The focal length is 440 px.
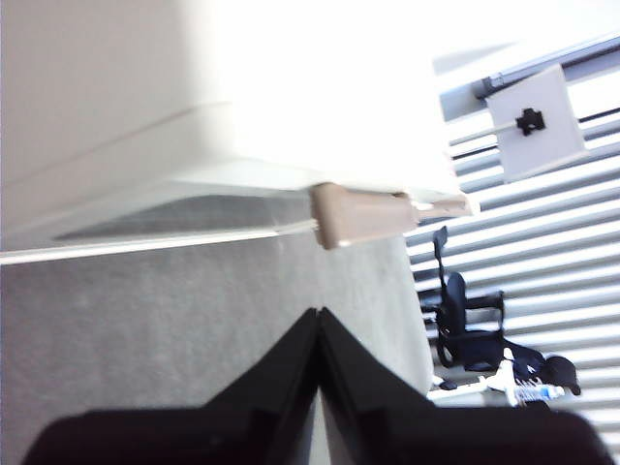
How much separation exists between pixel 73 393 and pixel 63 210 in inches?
7.24

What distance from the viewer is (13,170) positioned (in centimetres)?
12.9

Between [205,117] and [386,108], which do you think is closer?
[205,117]

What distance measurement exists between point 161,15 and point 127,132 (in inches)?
1.17

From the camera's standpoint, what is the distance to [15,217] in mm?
131

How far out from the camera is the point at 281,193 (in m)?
0.185

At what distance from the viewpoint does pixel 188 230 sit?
37.7cm

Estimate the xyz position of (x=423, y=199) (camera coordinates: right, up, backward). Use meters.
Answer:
(0.083, 0.027, -0.342)

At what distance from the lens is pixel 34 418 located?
9.43 inches

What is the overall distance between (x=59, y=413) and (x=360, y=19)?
0.269m

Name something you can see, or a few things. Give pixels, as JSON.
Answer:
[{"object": "black office chair", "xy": [464, 325]}]

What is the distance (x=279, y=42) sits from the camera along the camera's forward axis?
5.39 inches

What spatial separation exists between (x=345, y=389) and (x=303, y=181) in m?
0.097

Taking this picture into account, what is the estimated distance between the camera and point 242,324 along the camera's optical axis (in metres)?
0.416

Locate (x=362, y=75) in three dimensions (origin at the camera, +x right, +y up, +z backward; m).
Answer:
(0.021, 0.072, -0.201)

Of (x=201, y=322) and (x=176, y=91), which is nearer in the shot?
(x=176, y=91)

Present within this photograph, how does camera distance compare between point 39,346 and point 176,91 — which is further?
point 39,346

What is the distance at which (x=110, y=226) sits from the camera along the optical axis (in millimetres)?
309
